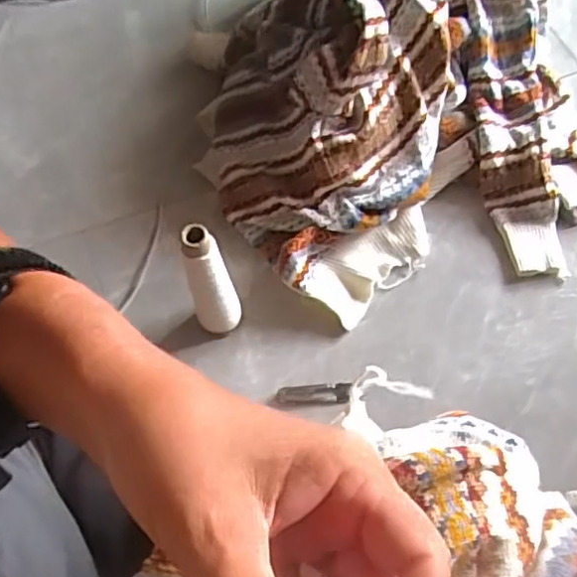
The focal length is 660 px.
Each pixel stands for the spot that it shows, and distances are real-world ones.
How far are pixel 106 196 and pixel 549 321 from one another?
61.7cm

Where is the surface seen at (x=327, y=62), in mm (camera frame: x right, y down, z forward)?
(49, -262, 809)

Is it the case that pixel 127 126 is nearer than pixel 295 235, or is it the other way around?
pixel 295 235

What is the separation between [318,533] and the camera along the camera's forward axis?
0.684ft

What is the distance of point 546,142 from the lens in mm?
880

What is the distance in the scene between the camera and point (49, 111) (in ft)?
3.364

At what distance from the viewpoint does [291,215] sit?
0.859 metres

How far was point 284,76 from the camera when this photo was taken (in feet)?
2.866

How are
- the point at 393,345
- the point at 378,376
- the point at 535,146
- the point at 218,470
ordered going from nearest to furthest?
the point at 218,470
the point at 378,376
the point at 393,345
the point at 535,146

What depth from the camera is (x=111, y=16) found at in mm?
1114

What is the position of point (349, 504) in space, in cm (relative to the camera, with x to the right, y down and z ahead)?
(1.9, 6.7, 19.5)

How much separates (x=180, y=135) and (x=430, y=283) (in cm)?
41.8

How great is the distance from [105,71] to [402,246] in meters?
0.539

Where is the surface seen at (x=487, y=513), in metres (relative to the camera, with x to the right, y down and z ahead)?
(0.090, 0.102, 0.281)

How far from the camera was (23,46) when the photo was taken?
1087mm

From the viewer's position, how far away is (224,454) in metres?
0.196

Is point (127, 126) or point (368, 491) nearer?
point (368, 491)

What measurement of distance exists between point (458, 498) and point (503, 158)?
69.8cm

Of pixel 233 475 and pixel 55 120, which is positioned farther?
pixel 55 120

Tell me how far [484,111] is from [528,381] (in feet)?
1.247

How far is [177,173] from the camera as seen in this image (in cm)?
94.8

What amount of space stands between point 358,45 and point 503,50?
265mm

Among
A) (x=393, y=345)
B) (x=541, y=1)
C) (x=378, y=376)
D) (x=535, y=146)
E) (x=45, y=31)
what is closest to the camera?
(x=378, y=376)
